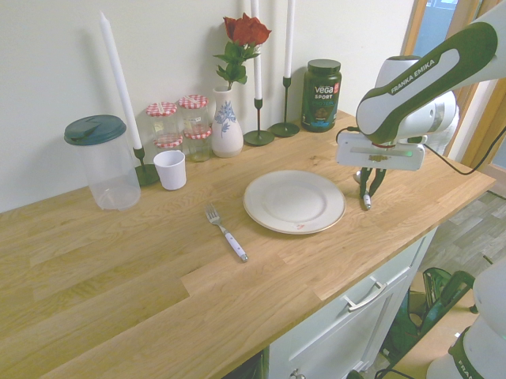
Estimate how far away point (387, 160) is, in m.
0.735
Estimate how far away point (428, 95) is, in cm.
45.6
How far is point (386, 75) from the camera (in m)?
0.619
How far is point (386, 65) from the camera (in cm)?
61.8
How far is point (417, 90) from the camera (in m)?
0.468
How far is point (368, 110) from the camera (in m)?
0.552
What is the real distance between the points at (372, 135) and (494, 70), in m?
0.196
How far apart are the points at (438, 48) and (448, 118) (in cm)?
17.2
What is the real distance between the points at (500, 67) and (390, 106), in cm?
15.0
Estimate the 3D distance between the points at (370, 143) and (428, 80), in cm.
27.3
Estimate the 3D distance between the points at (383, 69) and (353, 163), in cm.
22.3
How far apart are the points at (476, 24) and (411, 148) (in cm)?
33.1
